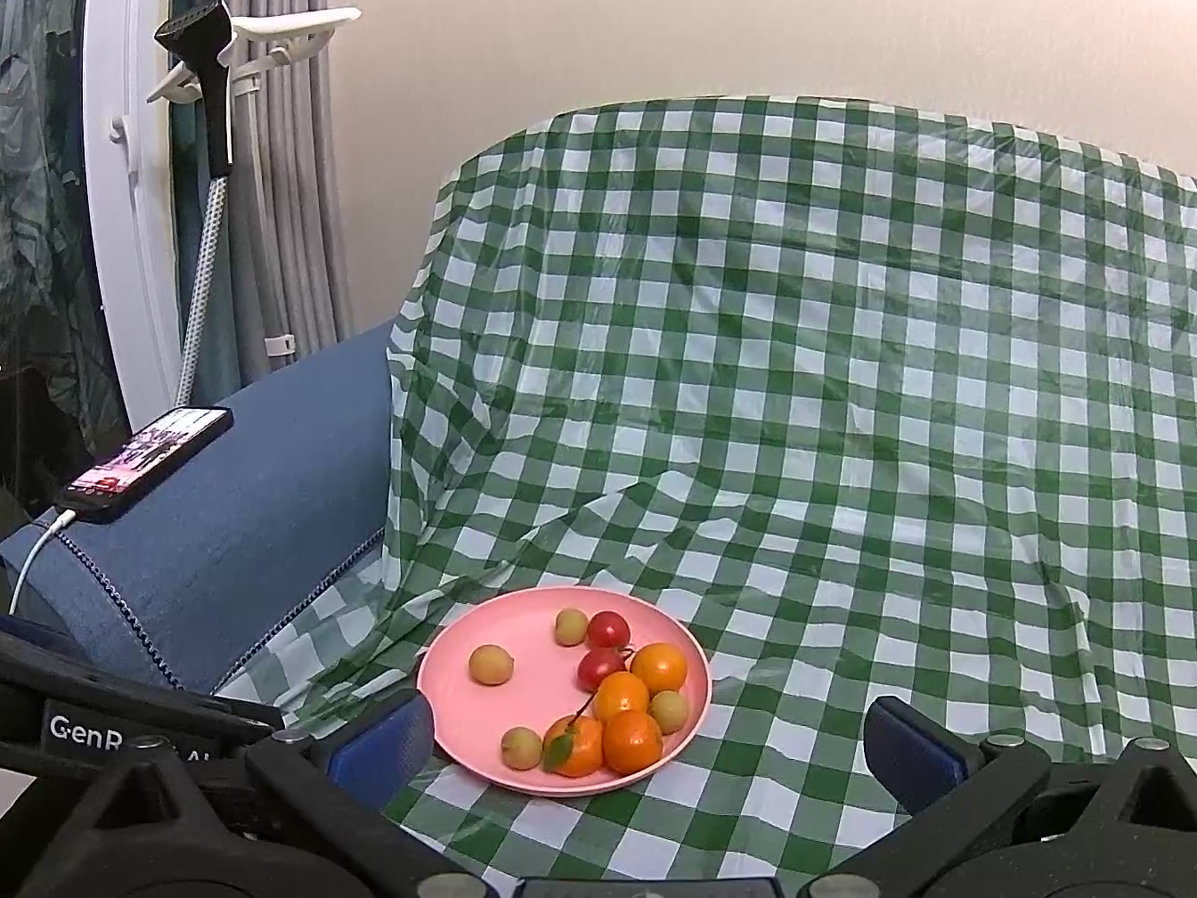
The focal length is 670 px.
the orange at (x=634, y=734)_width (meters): 0.036
